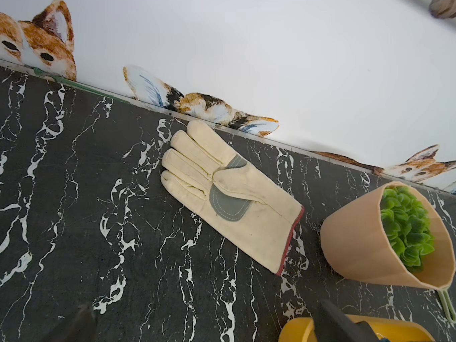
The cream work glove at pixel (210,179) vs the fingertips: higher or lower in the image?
higher
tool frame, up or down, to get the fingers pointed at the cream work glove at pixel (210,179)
down
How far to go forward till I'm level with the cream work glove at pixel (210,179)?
26.0cm
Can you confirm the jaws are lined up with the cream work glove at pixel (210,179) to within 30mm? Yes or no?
no
